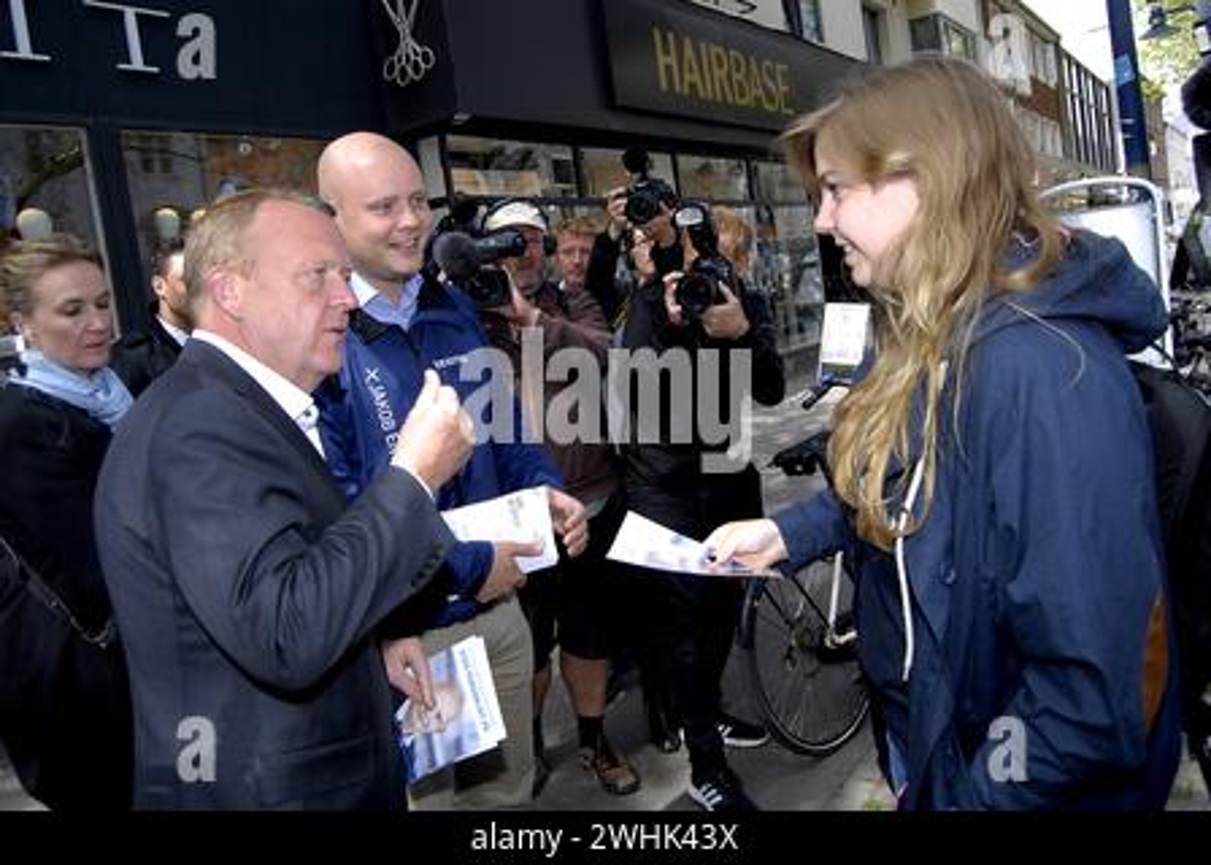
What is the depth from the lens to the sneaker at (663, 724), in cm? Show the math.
Opposite edges: (659, 703), (667, 754)
Actual span across the line of sight ≈ 20.9 cm
Span in the image = √((667 − 659)² + (754 − 703)²) = 52 px
Focal length ≈ 940 px
Depth = focal length × actual span / span in the image = 940 × 20.9 / 52 = 377.8 cm
